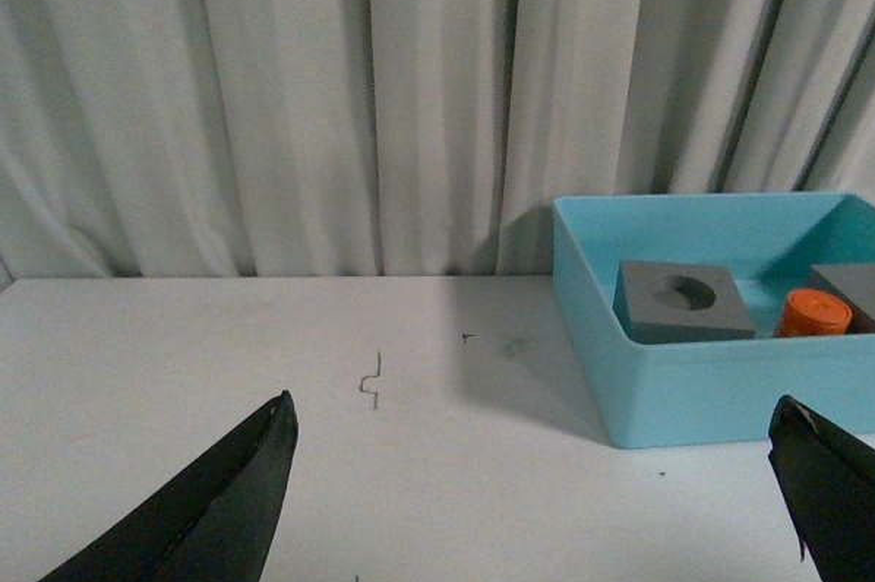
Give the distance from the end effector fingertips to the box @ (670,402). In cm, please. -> Roughly 33 cm.
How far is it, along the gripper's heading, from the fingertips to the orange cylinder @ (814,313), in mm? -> Something like 282 mm.
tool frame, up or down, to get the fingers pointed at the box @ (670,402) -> The gripper should go down.
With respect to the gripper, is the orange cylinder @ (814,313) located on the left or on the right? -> From what I can see, right.
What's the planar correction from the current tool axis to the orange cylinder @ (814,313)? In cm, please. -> Go 25 cm right and 17 cm down.
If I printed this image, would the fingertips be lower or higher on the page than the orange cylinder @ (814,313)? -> The fingertips are lower in the image.
